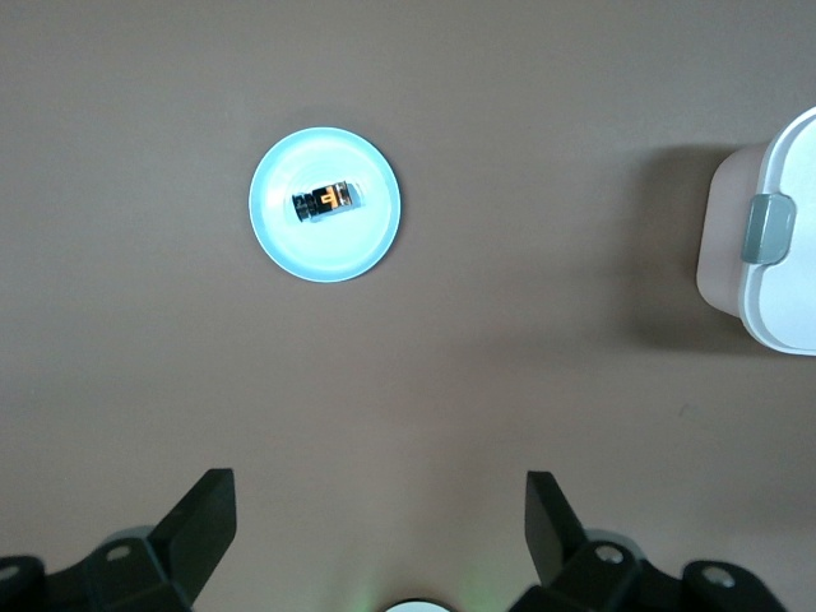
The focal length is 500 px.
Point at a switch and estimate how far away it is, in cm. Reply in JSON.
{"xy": [325, 202], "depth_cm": 58.0}
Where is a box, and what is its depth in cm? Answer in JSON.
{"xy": [778, 244], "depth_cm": 45.9}
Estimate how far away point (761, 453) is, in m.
0.661
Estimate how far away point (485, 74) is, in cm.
58.4
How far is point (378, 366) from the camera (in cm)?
65.2
